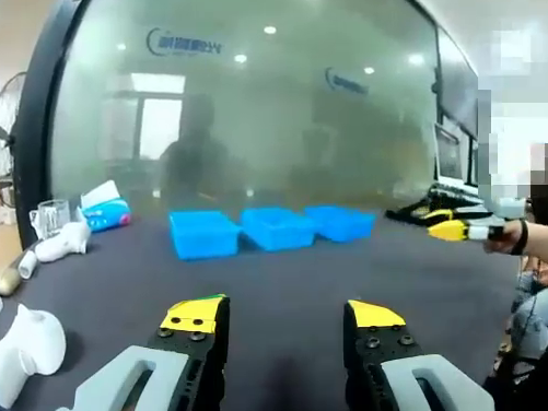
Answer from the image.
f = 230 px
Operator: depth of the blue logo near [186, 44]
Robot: 538 millimetres
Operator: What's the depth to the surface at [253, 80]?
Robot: 656 millimetres
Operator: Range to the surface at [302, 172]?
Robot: 801 millimetres
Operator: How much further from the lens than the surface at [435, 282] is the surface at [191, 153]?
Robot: 322 millimetres
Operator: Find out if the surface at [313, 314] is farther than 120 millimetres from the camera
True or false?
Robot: True
